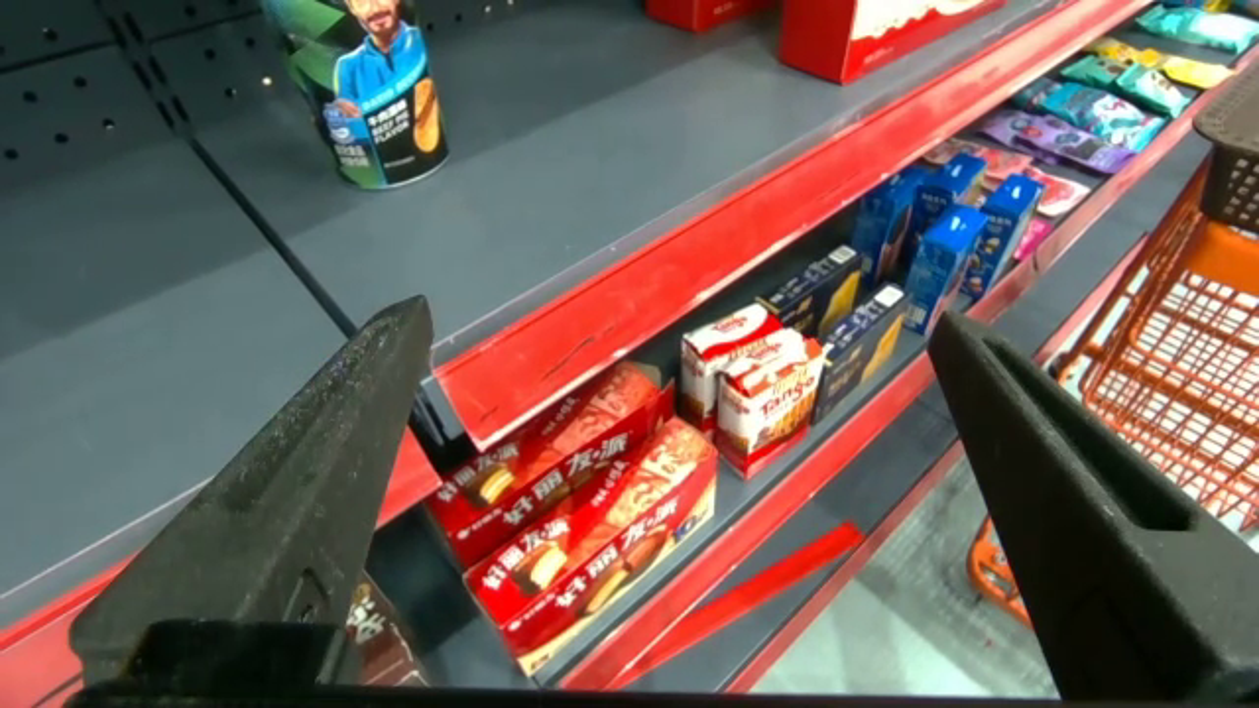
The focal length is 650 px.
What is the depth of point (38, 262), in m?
0.319
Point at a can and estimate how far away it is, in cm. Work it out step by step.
Pixel: (357, 52)
Endpoints: (307, 99), (427, 68)
Size in the image = sqrt((427 - 307)^2 + (99 - 68)^2) = 124 px
Real size ≈ 5.8 cm
Distance from the camera = focal length * real size / size in the image = 650 * 5.8 / 124 = 30.4 cm
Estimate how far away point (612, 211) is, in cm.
31.8
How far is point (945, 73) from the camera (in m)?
0.423
